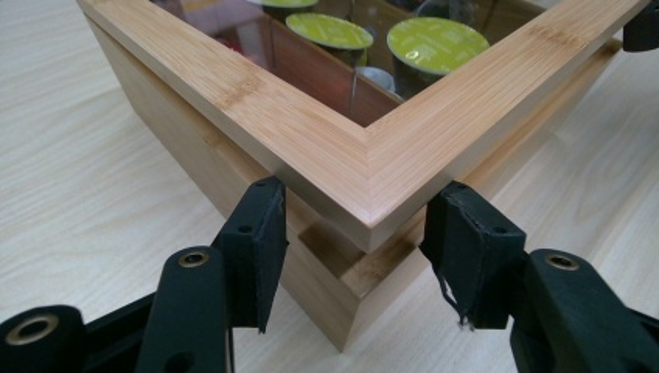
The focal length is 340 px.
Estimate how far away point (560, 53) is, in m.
0.123
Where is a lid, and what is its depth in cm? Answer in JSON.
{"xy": [328, 30], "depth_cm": 19.5}
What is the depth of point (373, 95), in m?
0.164
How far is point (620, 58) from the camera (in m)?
0.326
